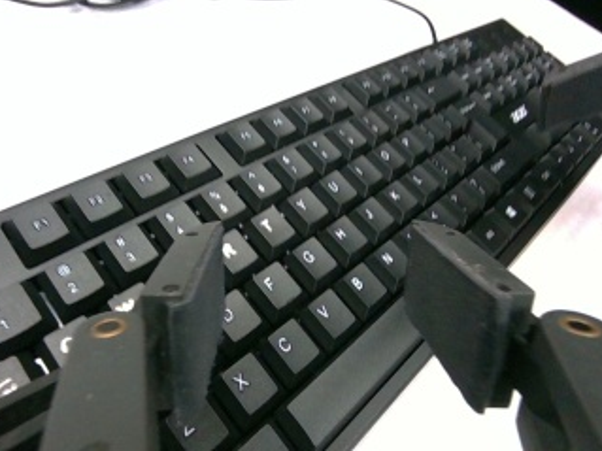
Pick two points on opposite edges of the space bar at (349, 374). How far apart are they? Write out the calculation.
Actual size: about 1.6 cm
Edges: (336, 360), (370, 395)
Size in pixels = sqrt((370 - 336)^2 + (395 - 360)^2) = 49 px
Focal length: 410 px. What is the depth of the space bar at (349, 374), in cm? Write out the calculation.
Depth = focal length * actual size / size in pixels = 410 * 1.6 / 49 = 13.4 cm
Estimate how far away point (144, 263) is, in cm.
13.3
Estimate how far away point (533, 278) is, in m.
0.208
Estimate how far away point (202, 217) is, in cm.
15.5
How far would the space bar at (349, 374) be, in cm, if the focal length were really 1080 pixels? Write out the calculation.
Depth = focal length * actual size / size in pixels = 1080 * 1.6 / 49 = 35.3 cm
